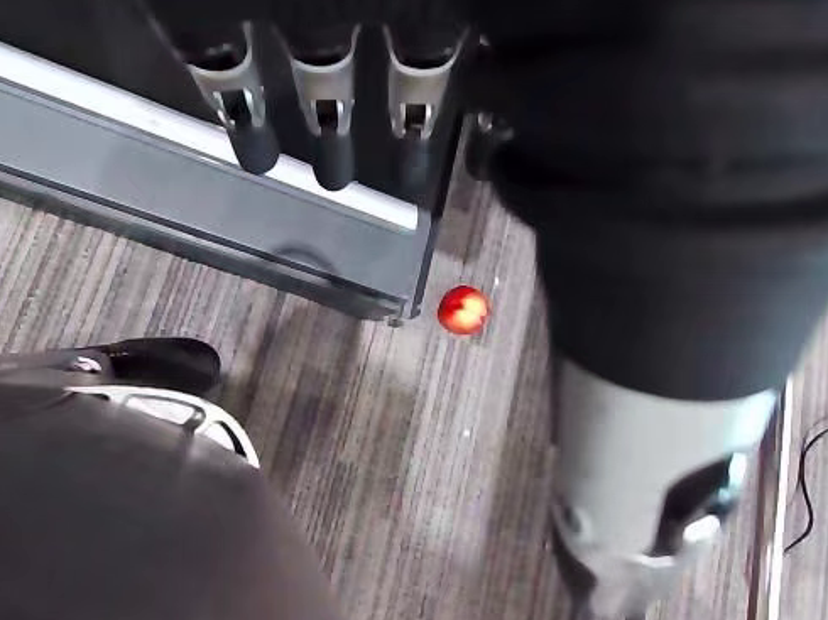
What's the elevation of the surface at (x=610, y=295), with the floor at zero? 53.7 centimeters
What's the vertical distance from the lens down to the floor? 59.5 centimeters
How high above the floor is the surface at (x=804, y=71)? 56.1 centimeters
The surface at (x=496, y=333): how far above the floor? 0.0 centimeters
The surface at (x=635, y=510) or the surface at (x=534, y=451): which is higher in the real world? the surface at (x=635, y=510)
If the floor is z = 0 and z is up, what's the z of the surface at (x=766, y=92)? 55.9 centimeters
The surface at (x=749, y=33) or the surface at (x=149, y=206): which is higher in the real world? the surface at (x=749, y=33)
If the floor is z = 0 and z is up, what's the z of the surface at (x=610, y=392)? 52.7 centimeters
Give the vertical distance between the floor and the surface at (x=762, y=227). 55.2 centimeters
